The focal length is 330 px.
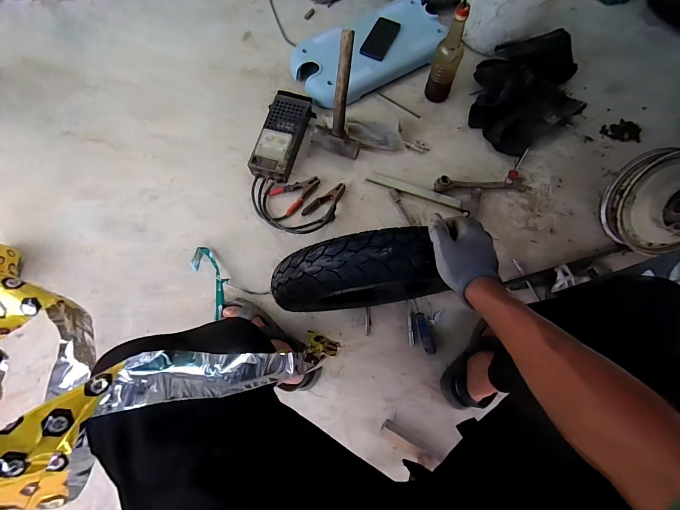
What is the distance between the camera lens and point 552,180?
3.214 feet

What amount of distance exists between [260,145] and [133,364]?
715mm

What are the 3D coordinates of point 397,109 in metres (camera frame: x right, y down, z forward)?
(0.175, -0.441, 1.009)

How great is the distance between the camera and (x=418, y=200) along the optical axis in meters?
0.934

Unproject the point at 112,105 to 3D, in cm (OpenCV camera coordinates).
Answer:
(-68.9, -45.3, 101.2)

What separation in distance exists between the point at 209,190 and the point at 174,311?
33.9 centimetres

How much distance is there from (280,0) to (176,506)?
1414mm

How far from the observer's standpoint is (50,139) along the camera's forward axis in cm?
98.2

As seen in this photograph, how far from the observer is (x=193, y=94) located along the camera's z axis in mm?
1038

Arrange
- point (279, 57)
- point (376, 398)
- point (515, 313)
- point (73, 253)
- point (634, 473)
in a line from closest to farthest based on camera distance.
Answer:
point (634, 473)
point (515, 313)
point (376, 398)
point (73, 253)
point (279, 57)

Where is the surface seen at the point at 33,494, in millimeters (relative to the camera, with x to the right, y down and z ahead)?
(-235, 184, 257)

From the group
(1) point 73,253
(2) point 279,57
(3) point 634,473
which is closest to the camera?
(3) point 634,473

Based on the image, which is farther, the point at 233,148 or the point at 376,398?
the point at 233,148

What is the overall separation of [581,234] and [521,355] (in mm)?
723

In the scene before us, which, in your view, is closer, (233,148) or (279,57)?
(233,148)

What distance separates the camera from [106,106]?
1.011 metres

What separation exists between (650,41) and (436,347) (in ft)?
4.455

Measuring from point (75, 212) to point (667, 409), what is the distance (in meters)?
1.192

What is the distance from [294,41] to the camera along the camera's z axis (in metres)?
1.116

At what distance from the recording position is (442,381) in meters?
0.794

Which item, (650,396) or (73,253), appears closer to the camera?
(650,396)

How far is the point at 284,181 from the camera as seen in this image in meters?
0.920

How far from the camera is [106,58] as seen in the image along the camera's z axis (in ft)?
3.540
